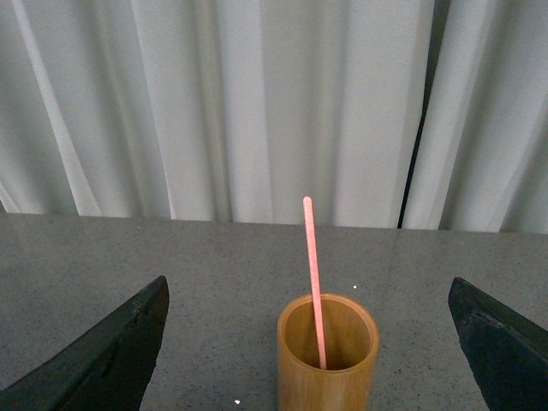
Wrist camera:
### Guess how far the point at (396, 113) is from the lens.
526 millimetres from the camera.

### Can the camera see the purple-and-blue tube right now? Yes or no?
No

### Camera distance of the point at (253, 366)?
Its depth is about 394 millimetres.

